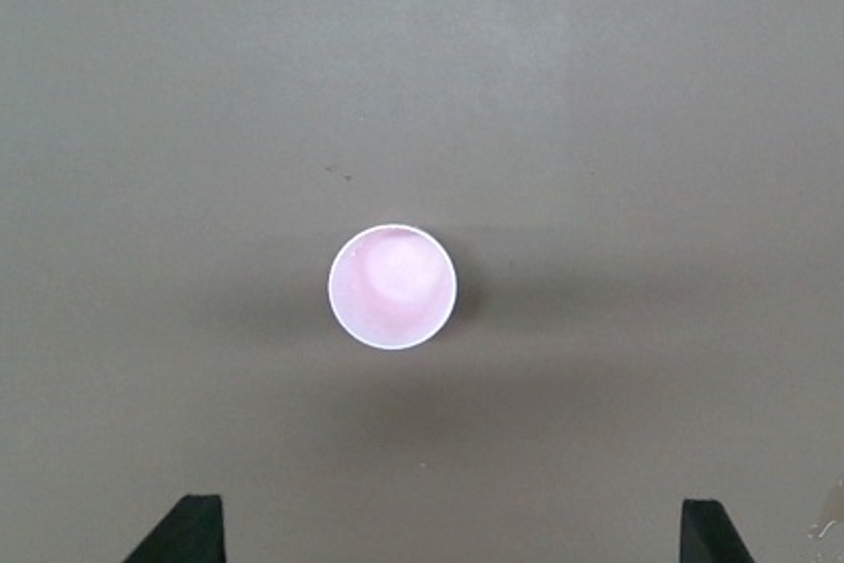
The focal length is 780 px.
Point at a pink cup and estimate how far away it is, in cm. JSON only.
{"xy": [394, 284], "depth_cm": 54.0}
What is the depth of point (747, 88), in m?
0.54
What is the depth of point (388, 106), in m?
0.53
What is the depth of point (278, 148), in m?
0.53
